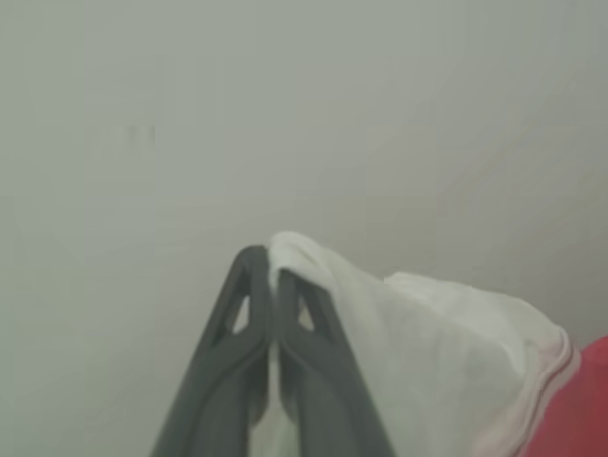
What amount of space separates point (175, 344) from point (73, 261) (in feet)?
0.291

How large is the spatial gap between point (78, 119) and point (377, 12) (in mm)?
187

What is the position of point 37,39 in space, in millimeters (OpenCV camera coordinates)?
(-142, -102, 284)

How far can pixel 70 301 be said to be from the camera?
33.5cm

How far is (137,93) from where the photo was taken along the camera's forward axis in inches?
11.79

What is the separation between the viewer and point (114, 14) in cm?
29.1

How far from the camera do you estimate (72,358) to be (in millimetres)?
353

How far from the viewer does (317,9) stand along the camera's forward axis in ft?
1.037

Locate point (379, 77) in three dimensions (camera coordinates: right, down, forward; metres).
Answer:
(0.048, -0.095, 0.340)

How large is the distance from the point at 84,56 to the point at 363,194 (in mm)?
186

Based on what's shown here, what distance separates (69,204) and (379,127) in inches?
7.70

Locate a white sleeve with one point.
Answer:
(440, 362)

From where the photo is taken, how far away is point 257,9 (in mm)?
308

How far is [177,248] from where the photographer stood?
337 millimetres

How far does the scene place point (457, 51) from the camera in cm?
35.6

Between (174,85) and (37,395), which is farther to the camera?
(37,395)

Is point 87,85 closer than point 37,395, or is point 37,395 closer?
point 87,85
